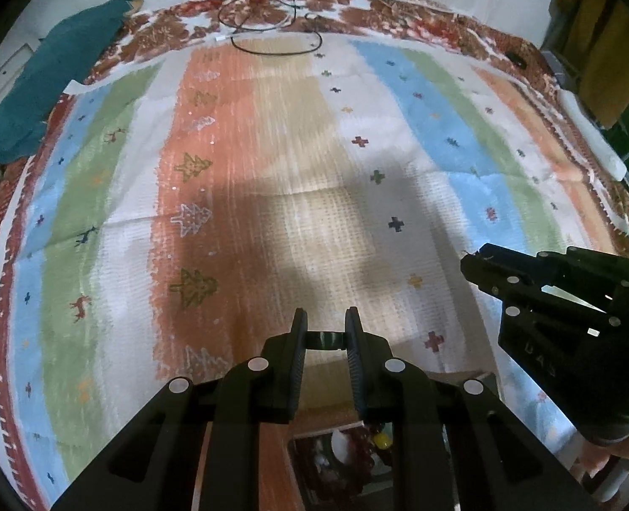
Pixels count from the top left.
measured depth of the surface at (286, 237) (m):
0.225
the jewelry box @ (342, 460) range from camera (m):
0.152
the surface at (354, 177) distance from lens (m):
0.256
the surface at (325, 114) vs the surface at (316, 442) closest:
surface at (316, 442)
